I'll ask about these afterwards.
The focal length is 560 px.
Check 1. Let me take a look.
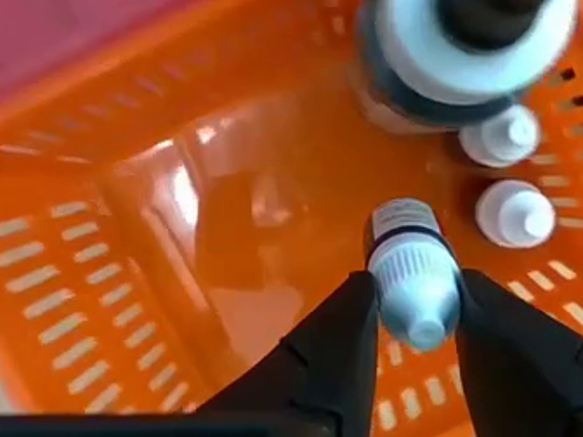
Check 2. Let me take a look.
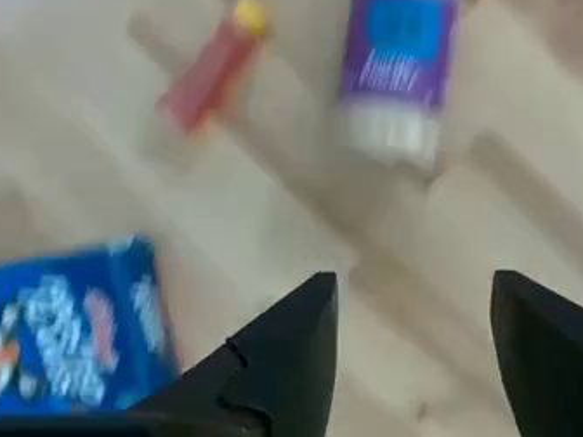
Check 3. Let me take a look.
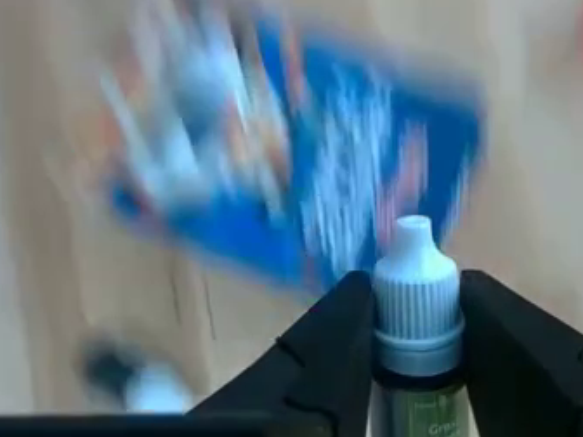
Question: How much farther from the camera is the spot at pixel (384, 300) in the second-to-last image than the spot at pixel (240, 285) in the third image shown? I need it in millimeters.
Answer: 55 millimeters

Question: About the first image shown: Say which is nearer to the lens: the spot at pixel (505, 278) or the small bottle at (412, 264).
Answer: The small bottle at (412, 264)

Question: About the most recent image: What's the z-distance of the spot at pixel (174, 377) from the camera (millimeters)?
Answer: About 213 millimeters

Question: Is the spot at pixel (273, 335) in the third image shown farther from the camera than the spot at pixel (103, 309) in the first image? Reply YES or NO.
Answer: YES

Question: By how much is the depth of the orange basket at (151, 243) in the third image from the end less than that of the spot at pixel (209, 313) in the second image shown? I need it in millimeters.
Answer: 96 millimeters

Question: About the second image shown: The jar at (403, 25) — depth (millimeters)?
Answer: About 213 millimeters

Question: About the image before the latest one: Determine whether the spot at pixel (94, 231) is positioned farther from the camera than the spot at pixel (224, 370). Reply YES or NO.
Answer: YES

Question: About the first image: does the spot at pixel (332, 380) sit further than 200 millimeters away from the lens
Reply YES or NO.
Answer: NO

